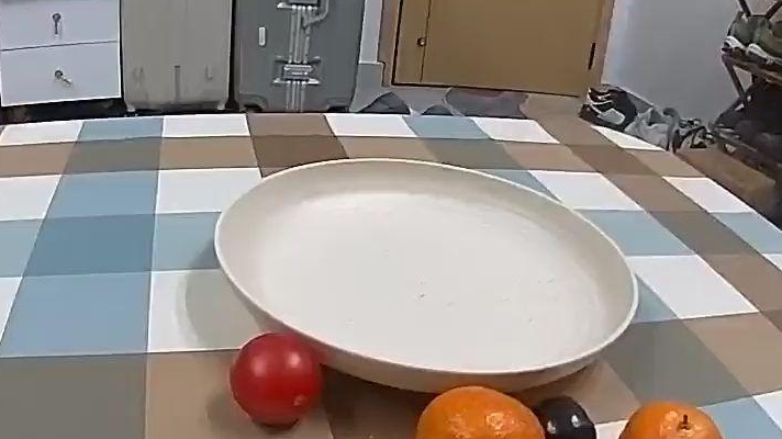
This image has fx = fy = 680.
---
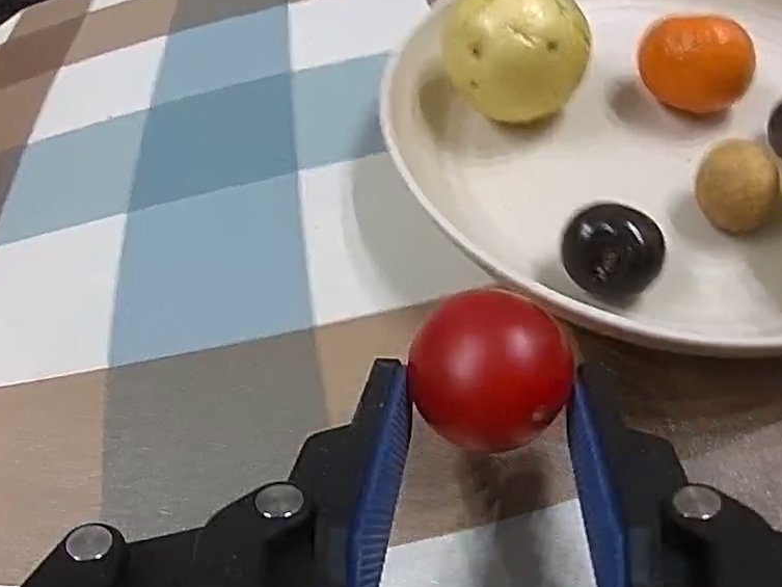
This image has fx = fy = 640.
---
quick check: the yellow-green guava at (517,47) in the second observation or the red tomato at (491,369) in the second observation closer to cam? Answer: red tomato
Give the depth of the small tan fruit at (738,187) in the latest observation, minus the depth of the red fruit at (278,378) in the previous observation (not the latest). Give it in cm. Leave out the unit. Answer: -6.0
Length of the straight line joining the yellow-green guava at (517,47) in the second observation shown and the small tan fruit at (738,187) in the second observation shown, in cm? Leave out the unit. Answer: 8.8
